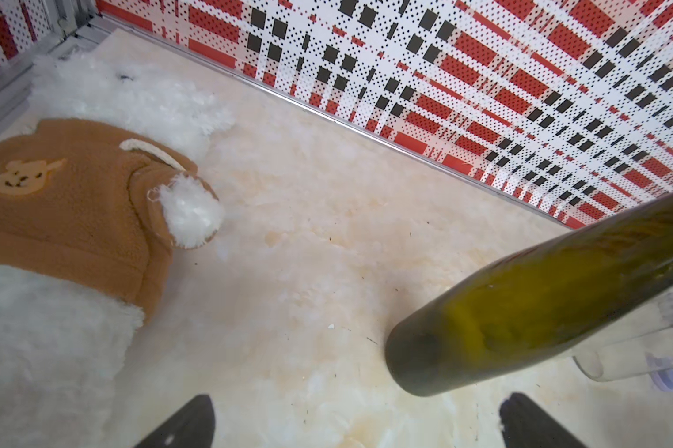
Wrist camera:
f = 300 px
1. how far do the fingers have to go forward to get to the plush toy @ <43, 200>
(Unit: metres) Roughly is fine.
0.10
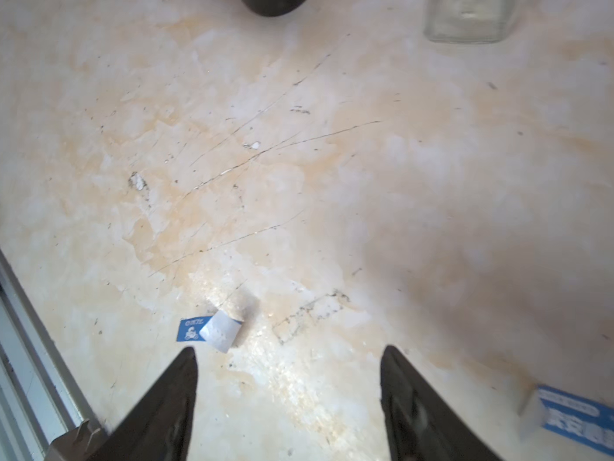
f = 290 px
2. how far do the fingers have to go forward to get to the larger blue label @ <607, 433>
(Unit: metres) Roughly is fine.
0.02
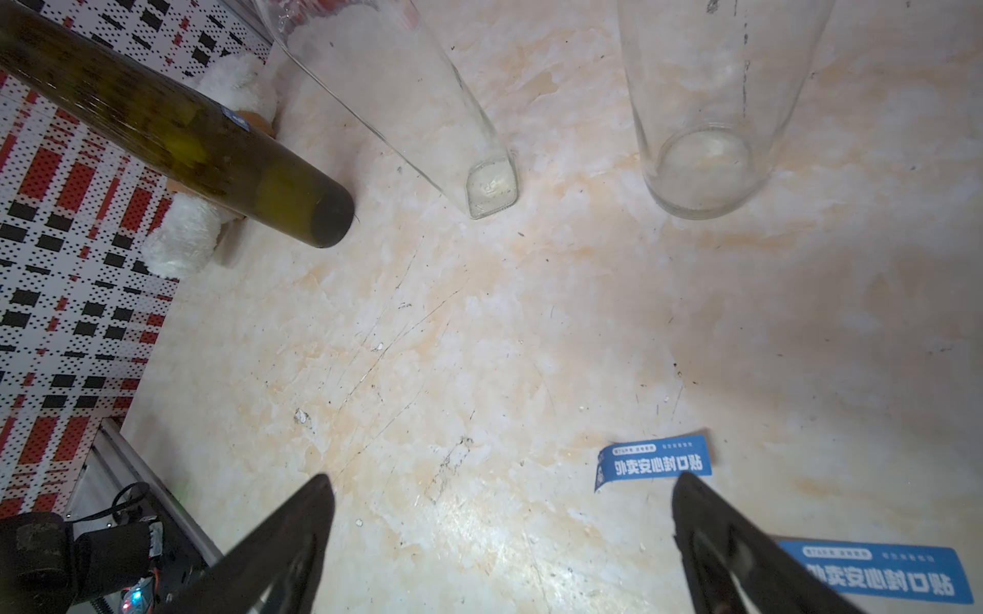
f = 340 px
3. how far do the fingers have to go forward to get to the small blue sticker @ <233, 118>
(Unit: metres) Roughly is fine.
0.27
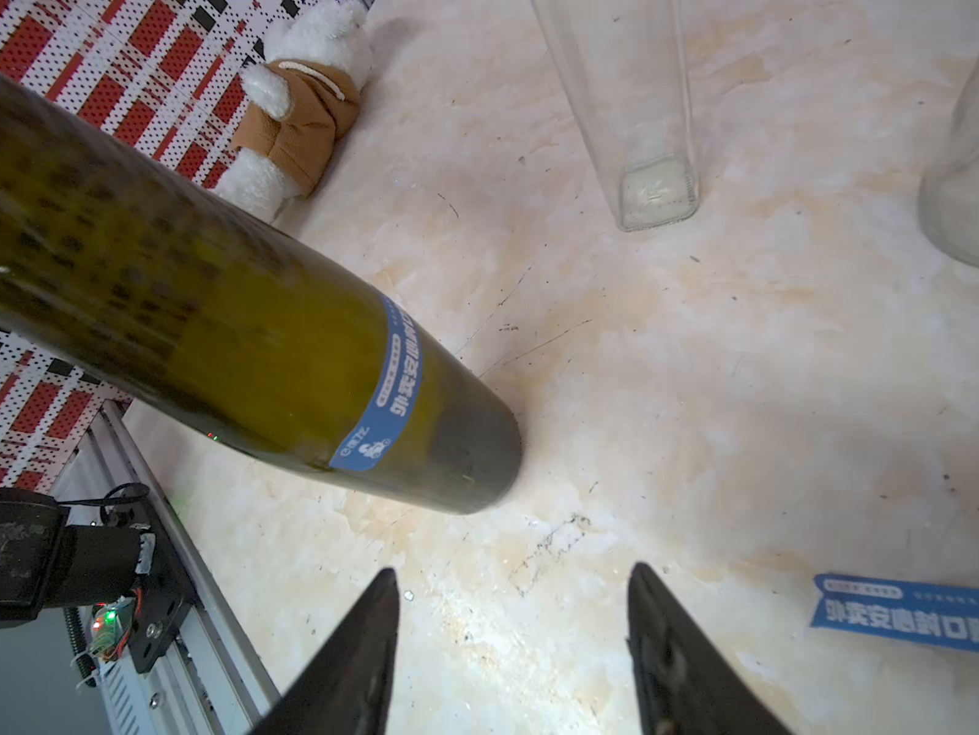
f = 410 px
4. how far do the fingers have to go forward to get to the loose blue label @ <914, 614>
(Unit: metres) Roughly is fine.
0.04
